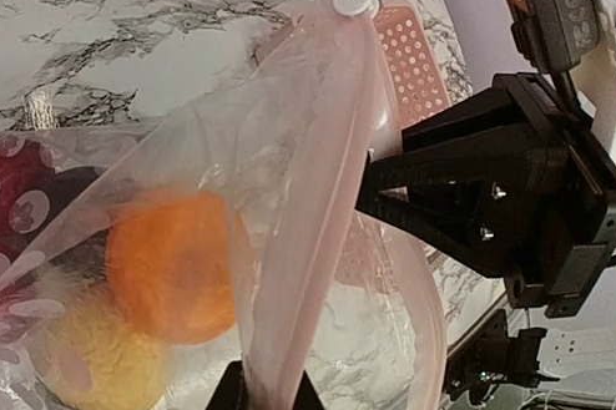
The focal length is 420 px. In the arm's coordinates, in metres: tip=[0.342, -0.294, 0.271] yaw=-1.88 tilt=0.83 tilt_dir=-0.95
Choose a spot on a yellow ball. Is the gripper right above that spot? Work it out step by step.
Yellow ball: at (106, 368)
Spot straight below the gripper: (140, 313)
Offset right in the image ≈ -0.014 m
Offset up in the image ≈ -0.032 m
Image right, in the arm's axes = (cos(yaw), sin(yaw)) = (cos(-1.88), sin(-1.88)) = (-0.304, -0.953)
Image up, in the arm's axes = (-sin(yaw), cos(yaw)) = (0.953, -0.304)
Move = offset right × image right + offset up × image up = -0.014 × (-0.304, -0.953) + (-0.032) × (0.953, -0.304) = (-0.026, 0.023) m
Target = tip + move = (0.342, -0.294) + (-0.026, 0.023) = (0.316, -0.271) m
Distance to move = √((-0.026)² + 0.023²) = 0.035 m
Lined up (within 0.02 m)? 0.035 ≥ 0.02, so no
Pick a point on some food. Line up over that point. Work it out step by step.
Food: at (167, 257)
Spot straight below the gripper: (140, 313)
Offset right in the image ≈ 0.013 m
Offset up in the image ≈ 0.027 m
Image right, in the arm's axes = (cos(yaw), sin(yaw)) = (cos(-1.88), sin(-1.88)) = (-0.304, -0.953)
Image up, in the arm's axes = (-sin(yaw), cos(yaw)) = (0.953, -0.304)
Move = offset right × image right + offset up × image up = 0.013 × (-0.304, -0.953) + 0.027 × (0.953, -0.304) = (0.022, -0.021) m
Target = tip + move = (0.342, -0.294) + (0.022, -0.021) = (0.364, -0.315) m
Distance to move = √(0.022² + (-0.021)²) = 0.030 m
Already lined up (within 0.02 m)? 0.030 ≥ 0.02, so no
